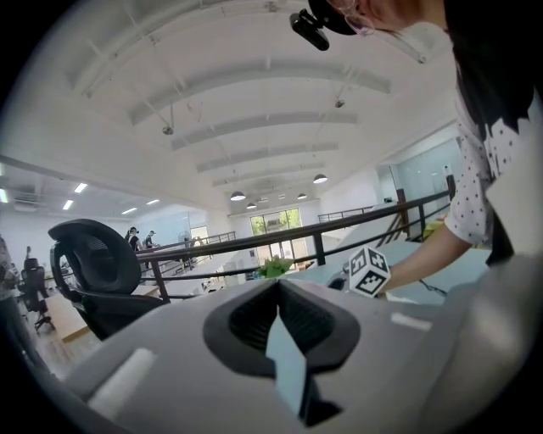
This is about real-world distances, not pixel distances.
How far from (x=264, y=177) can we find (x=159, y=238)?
16.949ft

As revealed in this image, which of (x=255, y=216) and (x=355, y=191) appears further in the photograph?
(x=255, y=216)

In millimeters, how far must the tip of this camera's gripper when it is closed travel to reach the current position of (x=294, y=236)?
792

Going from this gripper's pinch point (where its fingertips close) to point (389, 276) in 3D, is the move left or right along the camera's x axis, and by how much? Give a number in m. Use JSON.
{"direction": "right", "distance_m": 0.215}

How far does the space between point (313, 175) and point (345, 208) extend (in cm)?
236.4

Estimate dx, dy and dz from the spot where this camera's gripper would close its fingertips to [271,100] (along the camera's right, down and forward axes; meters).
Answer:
(-0.101, -2.842, 2.353)

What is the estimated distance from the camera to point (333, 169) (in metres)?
5.37

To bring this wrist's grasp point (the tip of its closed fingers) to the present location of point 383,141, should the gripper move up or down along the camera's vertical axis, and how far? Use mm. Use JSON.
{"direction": "up", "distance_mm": 2151}

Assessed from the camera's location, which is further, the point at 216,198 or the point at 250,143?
the point at 216,198

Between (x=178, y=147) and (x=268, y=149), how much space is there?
3059 mm

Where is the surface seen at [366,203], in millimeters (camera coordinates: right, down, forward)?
(3217, -463, 3969)

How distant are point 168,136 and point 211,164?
6.298 ft

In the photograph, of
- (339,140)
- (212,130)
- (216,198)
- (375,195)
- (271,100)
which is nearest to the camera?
(271,100)

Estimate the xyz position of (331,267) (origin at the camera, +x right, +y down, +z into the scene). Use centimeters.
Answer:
(34.1, 31.7, 72.2)

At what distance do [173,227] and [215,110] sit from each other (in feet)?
15.19

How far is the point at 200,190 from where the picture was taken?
4.90 metres

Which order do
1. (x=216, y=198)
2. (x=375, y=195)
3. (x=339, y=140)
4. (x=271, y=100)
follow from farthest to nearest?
(x=216, y=198), (x=339, y=140), (x=375, y=195), (x=271, y=100)

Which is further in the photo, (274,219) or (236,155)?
(274,219)

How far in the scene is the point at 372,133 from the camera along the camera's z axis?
2906 mm

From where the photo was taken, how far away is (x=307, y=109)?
2.89 metres

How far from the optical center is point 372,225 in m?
2.48

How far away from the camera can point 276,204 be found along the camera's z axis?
6329mm

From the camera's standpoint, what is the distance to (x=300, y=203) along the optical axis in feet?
19.82

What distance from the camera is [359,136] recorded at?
137.20 inches

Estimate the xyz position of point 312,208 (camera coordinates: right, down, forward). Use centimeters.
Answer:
(170.0, -36.9, 577.8)

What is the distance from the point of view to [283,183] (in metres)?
6.28

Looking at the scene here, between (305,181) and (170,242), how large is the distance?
21.526 ft
